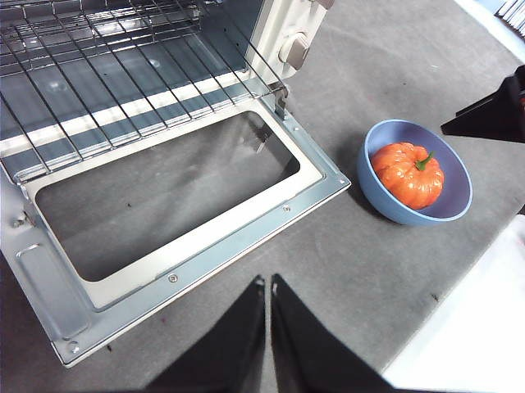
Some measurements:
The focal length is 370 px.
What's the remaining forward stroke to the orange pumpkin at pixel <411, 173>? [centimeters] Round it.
28
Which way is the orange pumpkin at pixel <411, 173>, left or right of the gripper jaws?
right
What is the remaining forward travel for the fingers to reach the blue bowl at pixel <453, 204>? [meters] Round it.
0.28
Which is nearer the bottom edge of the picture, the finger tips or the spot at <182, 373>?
the spot at <182, 373>
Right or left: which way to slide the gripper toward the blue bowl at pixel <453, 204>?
right
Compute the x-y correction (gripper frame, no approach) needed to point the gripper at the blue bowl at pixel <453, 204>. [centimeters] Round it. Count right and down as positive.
21, 8
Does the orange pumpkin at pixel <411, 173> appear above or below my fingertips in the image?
above
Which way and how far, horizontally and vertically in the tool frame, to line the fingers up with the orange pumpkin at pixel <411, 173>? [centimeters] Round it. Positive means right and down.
16, 5
